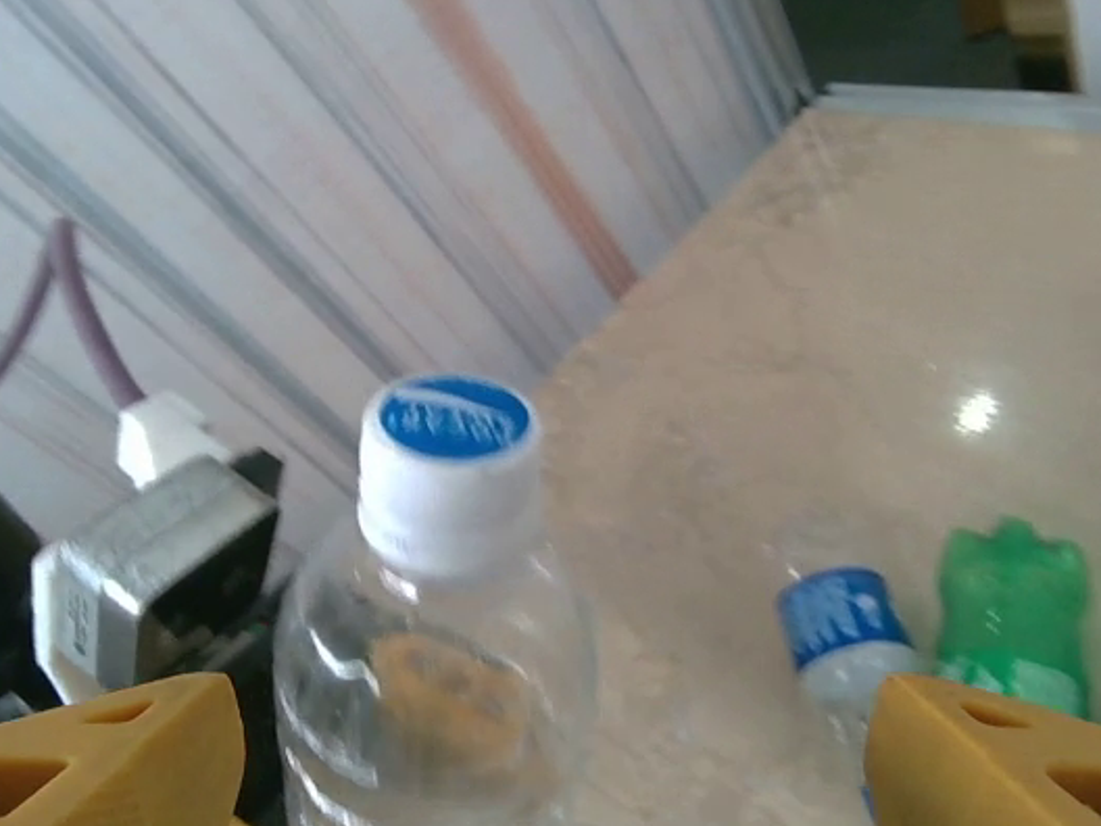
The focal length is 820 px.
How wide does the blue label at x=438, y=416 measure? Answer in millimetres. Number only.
24
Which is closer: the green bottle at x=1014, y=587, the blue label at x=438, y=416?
blue label
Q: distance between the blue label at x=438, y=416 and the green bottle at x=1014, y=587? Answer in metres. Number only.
0.322
